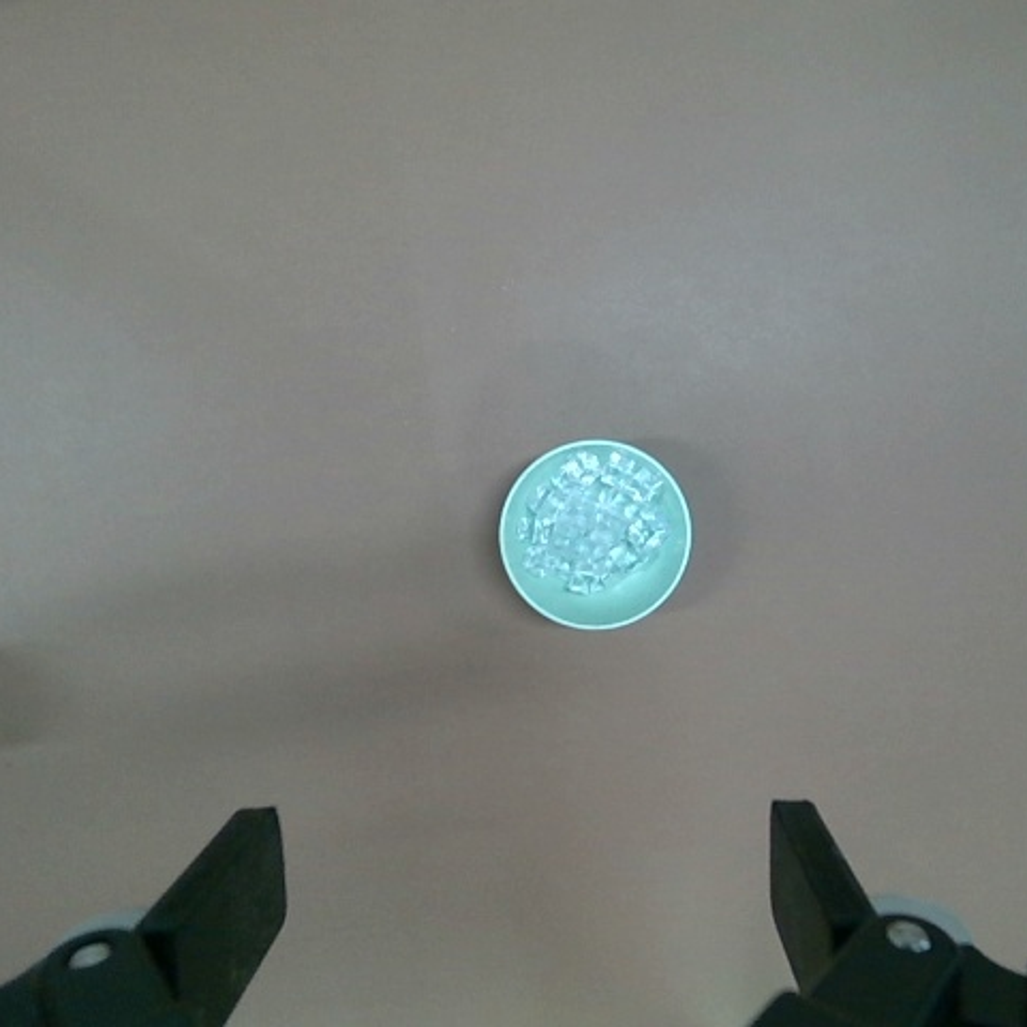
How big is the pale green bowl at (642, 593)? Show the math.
Physical span ~ 13.6 cm
Edge pixels: (499, 534), (690, 534)
Span in pixels = 690 - 499 = 191 px
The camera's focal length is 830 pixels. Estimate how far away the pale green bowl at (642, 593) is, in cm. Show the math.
Distance = focal length * physical span / span in pixels = 830 * 13.6 / 191 = 59.1 cm
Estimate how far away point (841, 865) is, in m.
0.123
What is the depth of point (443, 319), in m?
0.616
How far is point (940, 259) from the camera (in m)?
0.613
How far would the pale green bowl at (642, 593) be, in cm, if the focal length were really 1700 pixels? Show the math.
Distance = focal length * physical span / span in pixels = 1700 * 13.6 / 191 = 121.0 cm
